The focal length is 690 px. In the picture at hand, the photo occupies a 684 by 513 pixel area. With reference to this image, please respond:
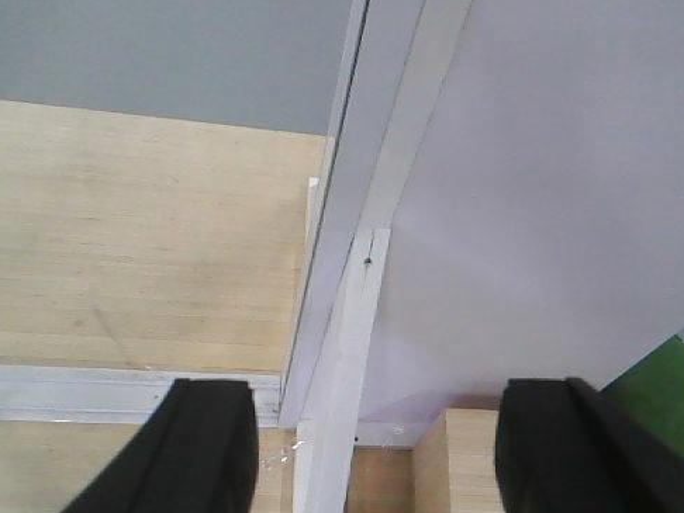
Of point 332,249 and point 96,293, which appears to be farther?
point 96,293

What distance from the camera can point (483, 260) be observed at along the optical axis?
654 millimetres

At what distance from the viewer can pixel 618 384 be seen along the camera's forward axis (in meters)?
1.134

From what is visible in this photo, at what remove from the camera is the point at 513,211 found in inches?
23.07

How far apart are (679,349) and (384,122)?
949mm

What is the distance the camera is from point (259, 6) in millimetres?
1537

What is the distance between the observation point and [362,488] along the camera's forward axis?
40.71 inches

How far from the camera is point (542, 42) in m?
0.431

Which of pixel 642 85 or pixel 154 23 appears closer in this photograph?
pixel 642 85

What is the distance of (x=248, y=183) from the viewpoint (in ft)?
4.226

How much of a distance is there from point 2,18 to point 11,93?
0.202 m

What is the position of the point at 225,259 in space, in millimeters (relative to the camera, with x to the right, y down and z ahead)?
(-196, 4, 1196)

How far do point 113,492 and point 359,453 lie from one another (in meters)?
1.005

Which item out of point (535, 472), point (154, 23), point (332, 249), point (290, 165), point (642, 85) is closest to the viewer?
point (535, 472)

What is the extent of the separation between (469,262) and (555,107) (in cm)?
21.0

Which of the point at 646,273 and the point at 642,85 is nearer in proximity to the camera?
the point at 642,85

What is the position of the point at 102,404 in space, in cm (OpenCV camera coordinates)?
(-34.1, 21.1, 102.7)

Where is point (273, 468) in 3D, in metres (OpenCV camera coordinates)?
(-0.098, 0.308, 1.027)

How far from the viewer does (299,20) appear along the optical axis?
1.560 m

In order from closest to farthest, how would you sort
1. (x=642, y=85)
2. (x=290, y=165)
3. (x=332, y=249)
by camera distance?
(x=642, y=85) → (x=332, y=249) → (x=290, y=165)

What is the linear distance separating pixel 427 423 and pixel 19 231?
72.0cm

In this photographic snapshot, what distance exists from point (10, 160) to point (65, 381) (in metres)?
0.432

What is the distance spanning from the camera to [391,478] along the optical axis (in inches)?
41.18
